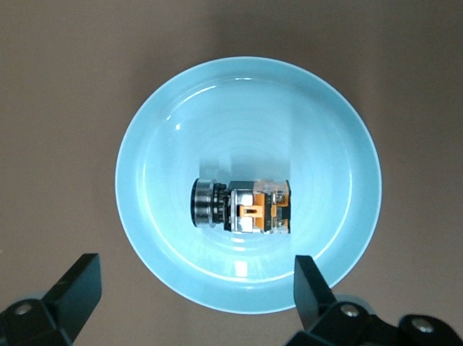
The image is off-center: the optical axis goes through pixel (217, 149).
**Question:** In centimetres, what is the displacement from the camera's optical center to the orange switch? Use the axes x right, y down, z forward.
**Answer:** 1.5, 3.7, 21.3

